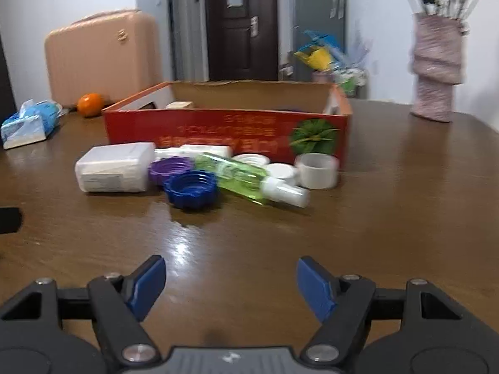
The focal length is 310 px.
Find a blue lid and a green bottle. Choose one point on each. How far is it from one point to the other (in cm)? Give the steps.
Blue lid: at (193, 189), depth ≈ 31.1 cm
Green bottle: at (239, 177), depth ≈ 30.7 cm
Gap in the image plane ≈ 4.8 cm
Depth gap = 31.1 - 30.7 = 0.4 cm
Distance = sqrt(gap in the image plane^2 + depth gap^2) = sqrt(4.8^2 + 0.4^2) = 4.8 cm
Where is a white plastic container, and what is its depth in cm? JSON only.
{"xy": [111, 168], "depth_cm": 32.0}
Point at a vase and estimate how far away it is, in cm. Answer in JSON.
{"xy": [437, 50], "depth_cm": 50.1}
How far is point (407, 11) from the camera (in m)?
1.122
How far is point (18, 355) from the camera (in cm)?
4.6
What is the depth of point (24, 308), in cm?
6.8
